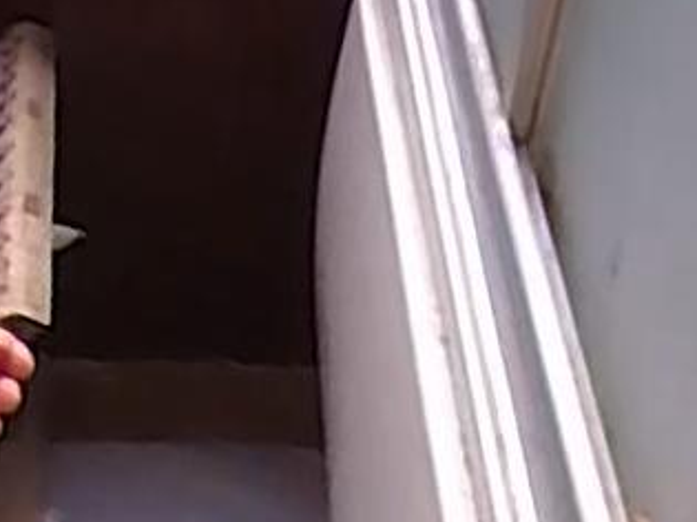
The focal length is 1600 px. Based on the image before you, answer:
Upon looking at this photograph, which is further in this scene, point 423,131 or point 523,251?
point 423,131

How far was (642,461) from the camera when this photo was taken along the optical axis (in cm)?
57.4

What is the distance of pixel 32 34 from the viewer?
3.562ft

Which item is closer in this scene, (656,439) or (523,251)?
(656,439)

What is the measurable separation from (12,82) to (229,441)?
1.155 feet

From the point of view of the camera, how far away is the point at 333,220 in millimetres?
1004

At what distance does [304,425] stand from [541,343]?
62.0cm

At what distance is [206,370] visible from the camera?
1290 millimetres

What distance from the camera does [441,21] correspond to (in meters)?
0.818

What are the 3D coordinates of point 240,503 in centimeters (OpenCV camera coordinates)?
(-8.1, 18.1, 119.0)

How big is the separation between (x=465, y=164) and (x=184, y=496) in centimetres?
52.8

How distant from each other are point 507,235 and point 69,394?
26.50 inches

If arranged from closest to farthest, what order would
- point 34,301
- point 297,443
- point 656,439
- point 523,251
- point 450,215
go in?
point 656,439 → point 523,251 → point 450,215 → point 34,301 → point 297,443

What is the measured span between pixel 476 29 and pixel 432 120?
0.054 metres

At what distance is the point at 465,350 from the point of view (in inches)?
27.17

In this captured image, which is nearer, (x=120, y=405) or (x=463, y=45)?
(x=463, y=45)

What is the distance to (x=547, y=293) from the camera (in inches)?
25.68

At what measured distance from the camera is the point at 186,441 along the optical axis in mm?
1251

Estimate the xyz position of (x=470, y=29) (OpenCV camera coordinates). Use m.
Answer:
(0.059, -0.112, 0.781)

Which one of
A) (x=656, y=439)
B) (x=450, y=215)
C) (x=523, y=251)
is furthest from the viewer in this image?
(x=450, y=215)

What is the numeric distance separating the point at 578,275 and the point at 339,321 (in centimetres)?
34.8

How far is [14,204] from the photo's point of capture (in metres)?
0.938

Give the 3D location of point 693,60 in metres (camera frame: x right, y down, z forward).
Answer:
(0.234, -0.136, 1.097)
